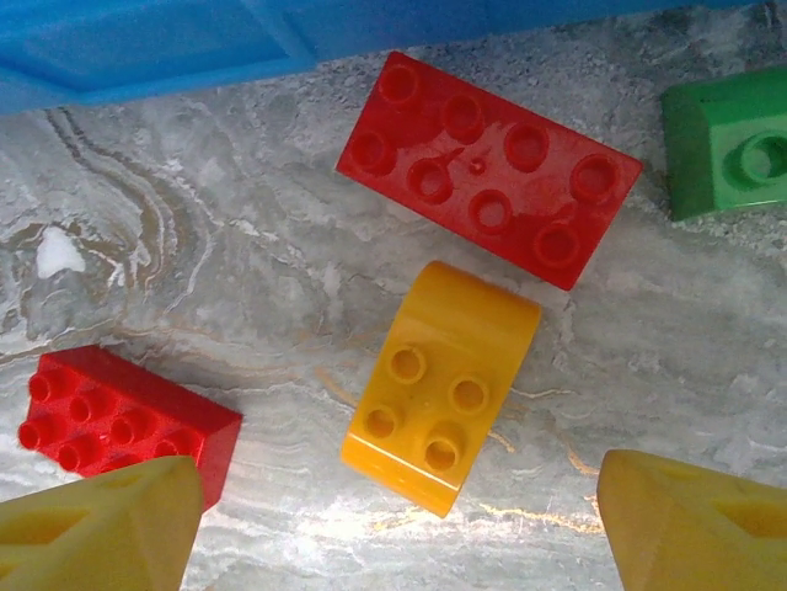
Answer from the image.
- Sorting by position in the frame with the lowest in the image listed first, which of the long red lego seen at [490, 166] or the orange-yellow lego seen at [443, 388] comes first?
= the orange-yellow lego
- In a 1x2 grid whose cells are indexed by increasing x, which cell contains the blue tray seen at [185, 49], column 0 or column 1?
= column 0
